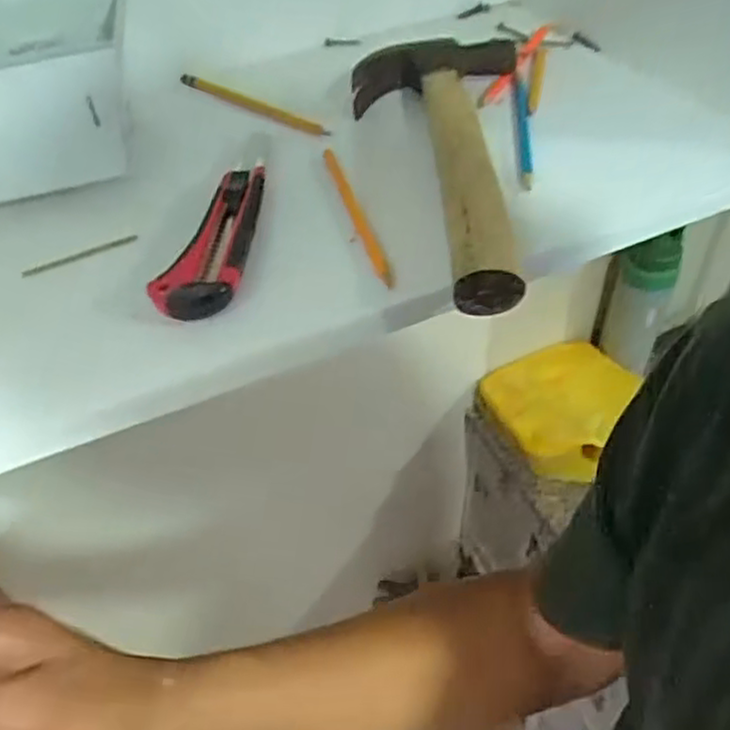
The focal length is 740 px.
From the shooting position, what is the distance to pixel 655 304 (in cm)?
102.0

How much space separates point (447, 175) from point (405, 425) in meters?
0.77

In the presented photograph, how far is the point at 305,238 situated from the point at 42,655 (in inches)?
10.17

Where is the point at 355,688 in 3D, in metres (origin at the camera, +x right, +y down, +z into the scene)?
(-0.006, 0.180, 0.411)

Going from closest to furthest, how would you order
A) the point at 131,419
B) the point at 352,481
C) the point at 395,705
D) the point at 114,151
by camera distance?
the point at 131,419 < the point at 395,705 < the point at 114,151 < the point at 352,481

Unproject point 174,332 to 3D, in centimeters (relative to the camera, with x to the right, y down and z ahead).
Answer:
(-10.2, -1.7, 39.6)

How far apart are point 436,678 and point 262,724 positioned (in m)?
0.10

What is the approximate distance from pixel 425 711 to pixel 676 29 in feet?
1.90

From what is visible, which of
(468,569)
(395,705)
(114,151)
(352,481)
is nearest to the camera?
(395,705)

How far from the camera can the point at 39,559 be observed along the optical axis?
0.97 meters

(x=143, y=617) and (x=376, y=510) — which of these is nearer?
(x=143, y=617)

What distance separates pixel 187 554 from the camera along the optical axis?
3.703 feet

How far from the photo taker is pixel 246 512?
114.1 cm

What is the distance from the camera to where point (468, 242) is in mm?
386

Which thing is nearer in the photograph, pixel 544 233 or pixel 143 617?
pixel 544 233

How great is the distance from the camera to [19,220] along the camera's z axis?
46.0 cm

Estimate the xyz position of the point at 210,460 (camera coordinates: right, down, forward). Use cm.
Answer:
(-21.7, 13.4, 103.4)

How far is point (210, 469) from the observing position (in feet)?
3.43

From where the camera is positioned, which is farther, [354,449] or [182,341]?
[354,449]

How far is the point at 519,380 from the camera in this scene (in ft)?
3.55

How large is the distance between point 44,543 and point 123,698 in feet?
2.30

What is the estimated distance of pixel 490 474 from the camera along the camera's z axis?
4.135 feet

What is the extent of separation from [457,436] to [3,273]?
90.5 cm
